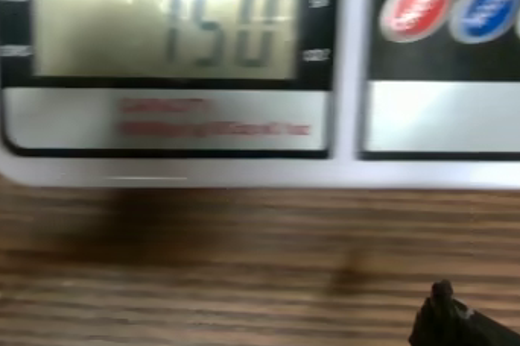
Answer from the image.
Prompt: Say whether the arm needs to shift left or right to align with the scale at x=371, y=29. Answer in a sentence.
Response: To grasp the scale, the jaws have to slide right.

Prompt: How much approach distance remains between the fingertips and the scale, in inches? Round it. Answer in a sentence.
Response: Depth-wise, along the approach, the scale lies in front of the fingers by 1 inch.

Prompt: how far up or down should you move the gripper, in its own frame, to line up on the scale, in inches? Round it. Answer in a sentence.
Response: In the gripper frame, the scale's up/down displacement from the approach line is 2 inches up.

